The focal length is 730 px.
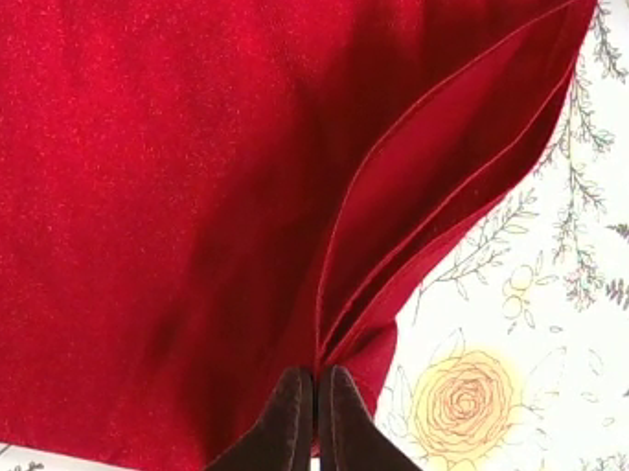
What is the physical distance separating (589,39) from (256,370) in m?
0.154

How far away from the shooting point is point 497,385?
0.249 metres

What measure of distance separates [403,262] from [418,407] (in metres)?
0.061

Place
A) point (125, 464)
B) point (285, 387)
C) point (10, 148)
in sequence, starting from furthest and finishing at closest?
point (125, 464) → point (10, 148) → point (285, 387)

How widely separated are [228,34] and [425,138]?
61 millimetres

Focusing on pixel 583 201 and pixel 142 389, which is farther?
pixel 583 201

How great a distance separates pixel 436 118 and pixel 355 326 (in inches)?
2.51

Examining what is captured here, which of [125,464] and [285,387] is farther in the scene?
[125,464]

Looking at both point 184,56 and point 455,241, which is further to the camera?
point 455,241

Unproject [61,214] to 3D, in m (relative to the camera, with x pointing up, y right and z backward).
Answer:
(0.005, -0.065, -0.186)

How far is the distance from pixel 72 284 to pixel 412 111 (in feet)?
0.343

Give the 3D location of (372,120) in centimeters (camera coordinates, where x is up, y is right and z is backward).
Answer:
(3.3, 1.7, -21.1)

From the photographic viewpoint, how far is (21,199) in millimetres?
182

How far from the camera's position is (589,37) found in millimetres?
243

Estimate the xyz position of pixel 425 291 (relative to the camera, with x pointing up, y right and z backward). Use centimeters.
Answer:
(-1.8, 3.6, -23.3)

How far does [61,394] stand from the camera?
192mm

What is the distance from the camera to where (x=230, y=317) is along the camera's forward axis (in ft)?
0.664

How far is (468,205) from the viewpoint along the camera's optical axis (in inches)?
8.24

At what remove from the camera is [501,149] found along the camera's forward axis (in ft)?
0.694

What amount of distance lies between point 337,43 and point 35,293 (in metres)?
0.106

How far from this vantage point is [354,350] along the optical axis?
0.665ft

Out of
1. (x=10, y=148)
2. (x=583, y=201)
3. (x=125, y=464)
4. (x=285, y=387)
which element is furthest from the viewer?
(x=583, y=201)

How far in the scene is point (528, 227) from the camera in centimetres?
24.4
